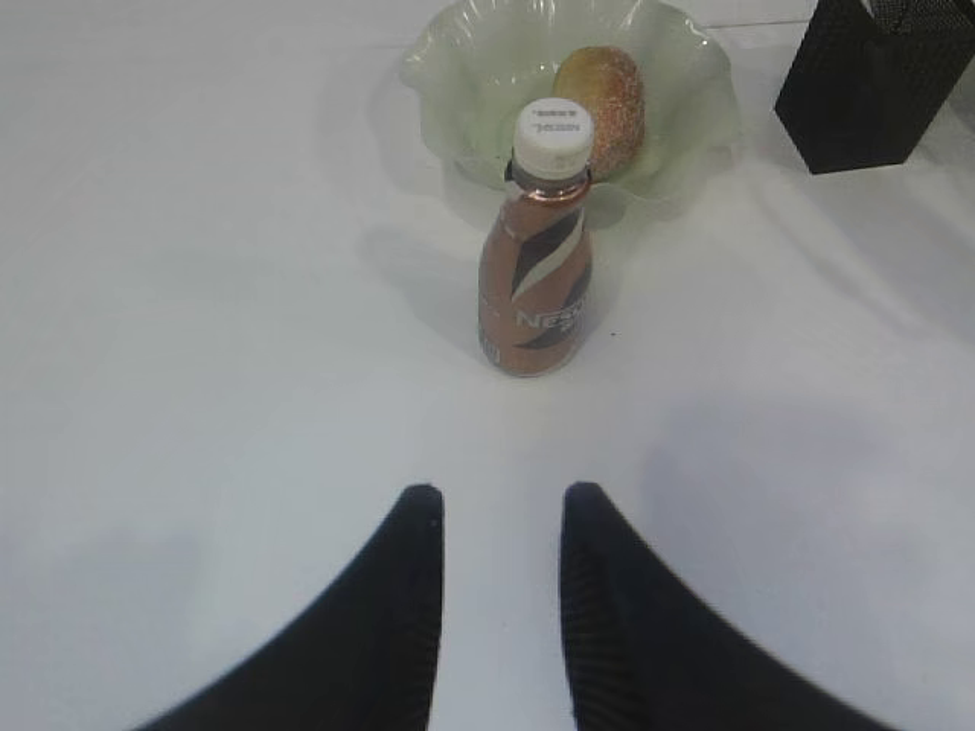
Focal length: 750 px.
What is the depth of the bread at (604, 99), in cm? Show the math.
Physical span ≈ 8.3 cm
Opposite edges: (581, 49), (634, 164)
Span in pixels = √((634 − 581)² + (164 − 49)²) = 127 px
Depth = focal length × physical span / span in pixels = 750 × 8.3 / 127 = 49.0 cm
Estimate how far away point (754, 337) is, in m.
0.447
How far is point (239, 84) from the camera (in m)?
0.558
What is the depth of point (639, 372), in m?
0.431
